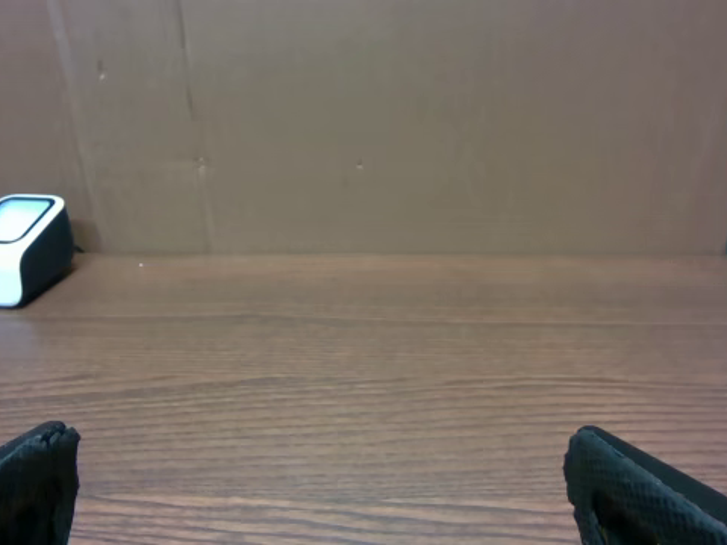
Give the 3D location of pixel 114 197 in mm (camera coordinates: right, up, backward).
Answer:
(-316, 95, -602)

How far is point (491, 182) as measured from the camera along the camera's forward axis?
1.994 feet

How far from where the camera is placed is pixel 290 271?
591 millimetres

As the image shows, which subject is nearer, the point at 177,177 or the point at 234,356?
the point at 234,356

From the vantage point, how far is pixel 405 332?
1.550 feet

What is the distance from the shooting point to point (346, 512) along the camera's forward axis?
0.957 feet

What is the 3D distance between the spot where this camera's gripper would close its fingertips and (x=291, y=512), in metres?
0.23

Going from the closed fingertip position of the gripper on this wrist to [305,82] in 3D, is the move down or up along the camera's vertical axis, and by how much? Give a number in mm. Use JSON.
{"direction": "up", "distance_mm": 249}

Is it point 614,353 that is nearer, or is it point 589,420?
point 589,420

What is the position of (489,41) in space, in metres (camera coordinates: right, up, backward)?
(0.136, 0.251, -0.538)

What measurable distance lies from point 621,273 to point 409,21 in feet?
1.25

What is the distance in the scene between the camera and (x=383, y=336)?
46.6cm

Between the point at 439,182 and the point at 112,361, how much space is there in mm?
410

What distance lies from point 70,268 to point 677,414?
64.5cm

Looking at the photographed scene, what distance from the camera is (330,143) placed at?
58.1 cm

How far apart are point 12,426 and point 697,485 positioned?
0.42m

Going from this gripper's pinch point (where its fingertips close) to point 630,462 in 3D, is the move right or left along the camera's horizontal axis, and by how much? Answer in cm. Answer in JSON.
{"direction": "right", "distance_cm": 4.8}

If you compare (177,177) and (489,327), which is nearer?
(489,327)

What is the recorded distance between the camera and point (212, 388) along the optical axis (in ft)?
1.28

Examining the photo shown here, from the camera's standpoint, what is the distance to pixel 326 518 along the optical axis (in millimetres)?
288

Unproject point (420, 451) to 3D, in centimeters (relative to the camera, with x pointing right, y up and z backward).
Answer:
(3.8, -12.2, -33.7)

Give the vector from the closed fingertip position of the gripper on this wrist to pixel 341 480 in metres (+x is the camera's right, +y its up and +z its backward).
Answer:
(-0.008, -0.099, -0.219)

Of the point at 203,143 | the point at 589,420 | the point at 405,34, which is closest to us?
the point at 589,420

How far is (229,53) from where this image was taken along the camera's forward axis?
534mm

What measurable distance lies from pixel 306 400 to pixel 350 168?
1.023ft

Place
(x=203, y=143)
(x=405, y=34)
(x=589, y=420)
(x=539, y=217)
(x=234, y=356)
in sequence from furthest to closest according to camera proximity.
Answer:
(x=539, y=217)
(x=203, y=143)
(x=405, y=34)
(x=234, y=356)
(x=589, y=420)

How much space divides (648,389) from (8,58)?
72.5 cm
